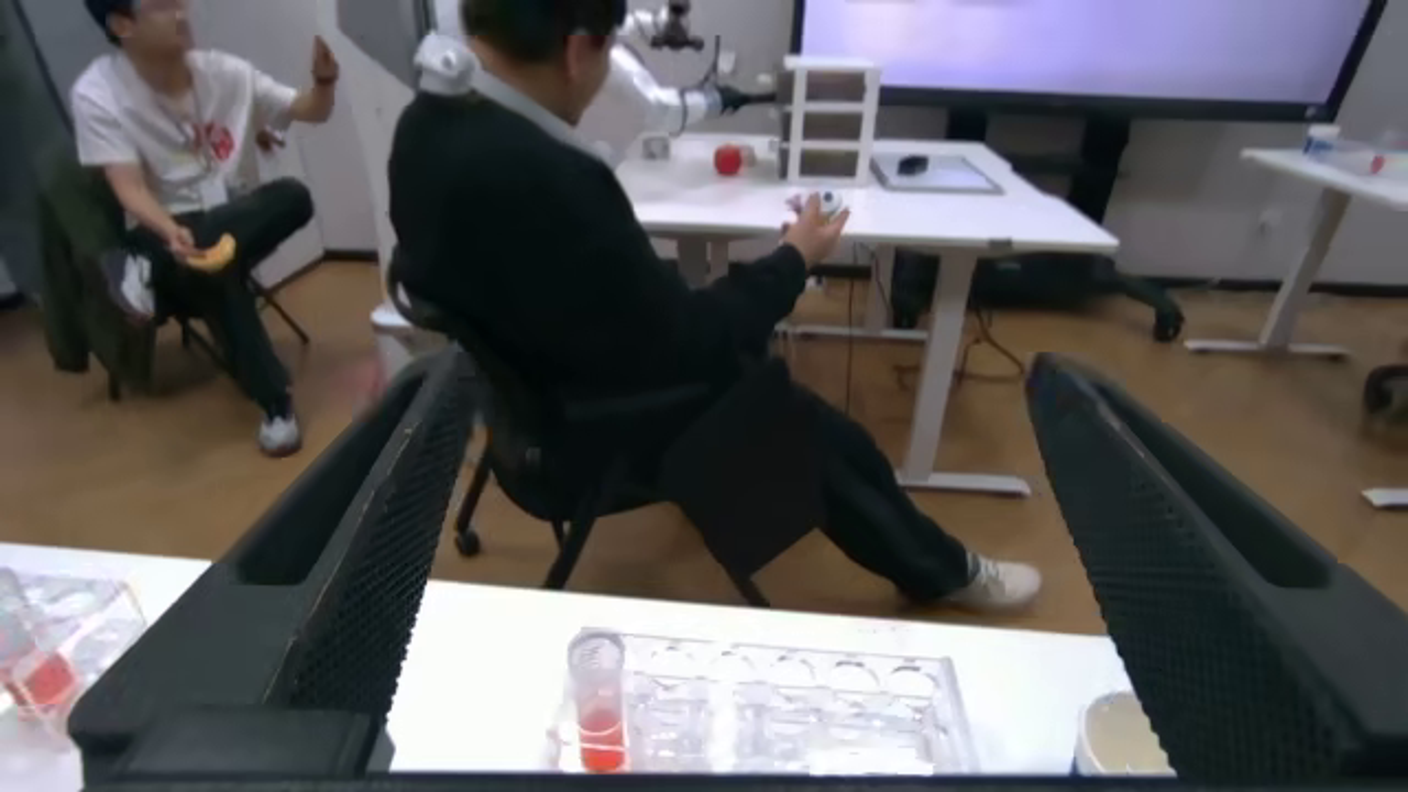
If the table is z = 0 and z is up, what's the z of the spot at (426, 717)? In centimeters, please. It's 0.0 cm up.
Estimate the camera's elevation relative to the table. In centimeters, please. The camera is at 42.4 cm.
